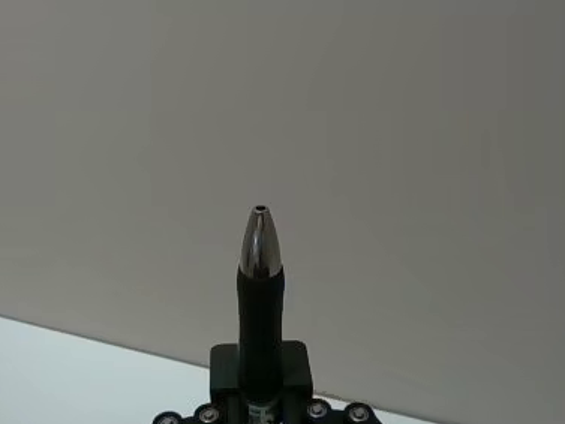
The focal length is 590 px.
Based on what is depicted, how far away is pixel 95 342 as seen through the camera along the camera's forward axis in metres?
0.561

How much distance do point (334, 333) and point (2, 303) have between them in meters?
0.370

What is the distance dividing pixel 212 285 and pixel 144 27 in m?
0.207

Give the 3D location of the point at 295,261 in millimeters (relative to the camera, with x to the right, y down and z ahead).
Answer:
(8, 32, 391)

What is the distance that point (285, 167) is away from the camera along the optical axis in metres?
0.337

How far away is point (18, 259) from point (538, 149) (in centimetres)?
44.6

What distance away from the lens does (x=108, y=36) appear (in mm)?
319

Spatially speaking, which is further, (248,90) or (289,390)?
(248,90)

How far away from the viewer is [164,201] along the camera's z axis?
401 millimetres

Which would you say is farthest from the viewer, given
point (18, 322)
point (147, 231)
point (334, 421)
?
point (18, 322)

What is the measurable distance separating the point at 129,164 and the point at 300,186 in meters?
0.121

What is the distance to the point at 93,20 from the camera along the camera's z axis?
0.315 meters

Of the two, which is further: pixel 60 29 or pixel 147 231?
pixel 147 231

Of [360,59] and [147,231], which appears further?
[147,231]

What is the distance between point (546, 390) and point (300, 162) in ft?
0.705

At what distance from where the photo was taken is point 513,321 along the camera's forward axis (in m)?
0.353

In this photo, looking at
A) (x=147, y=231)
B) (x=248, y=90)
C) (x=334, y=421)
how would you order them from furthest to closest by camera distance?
(x=147, y=231)
(x=248, y=90)
(x=334, y=421)

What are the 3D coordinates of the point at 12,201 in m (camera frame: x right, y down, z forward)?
(-0.222, -0.009, 0.470)

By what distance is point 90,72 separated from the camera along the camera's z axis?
1.126 feet

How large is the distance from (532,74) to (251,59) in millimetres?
130

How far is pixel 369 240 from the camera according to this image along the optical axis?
0.352 meters

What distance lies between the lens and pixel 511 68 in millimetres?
250

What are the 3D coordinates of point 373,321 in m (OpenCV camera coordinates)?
(0.060, 0.073, 0.402)
